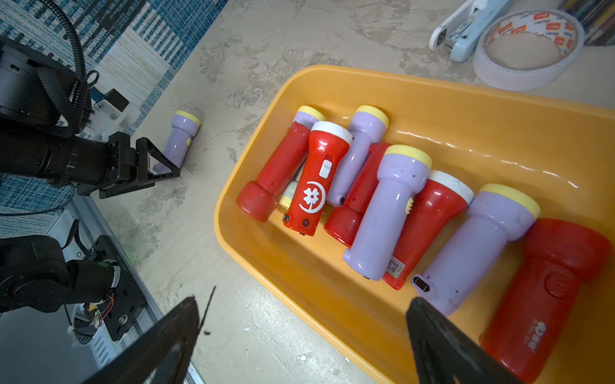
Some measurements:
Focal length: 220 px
How far must I translate sideways so my jaws align with the red flashlight seen at (330, 138)? Give it in centimeters.
Answer:
Maybe 2.6 cm to the right.
Tell me whether the jaws would still fall short of the tape roll once pushed 43 cm along their axis. Return a boolean.
Answer:
False
which direction should the robot hand go, and how much, to face the yellow tray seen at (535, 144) straight on
Give it in centimeters.
Answer:
The offset is 22.1 cm to the right and 3.2 cm up.
In the wrist cam view, is the tape roll up or down from where the gripper points, and by how much? Give it in centimeters.
Answer:
That's 13.7 cm up, gripper frame.
Relative to my gripper, is the tape roll on the left or the right?
Answer:
For the tape roll, it's right.
For this image, determine the depth of the red flashlight seen at (330, 138). Give it in centimeters.
Answer:
Roughly 23.3 cm.
Forward gap along the tool axis between gripper tips and the yellow tray? Give it in centimeters.
Answer:
Around 14.3 cm forward.
wrist cam: the red flashlight seen at (330, 138) above or below the jaws' center line, how far
Give it in centimeters.
Answer:
Nudge it 3.1 cm up.
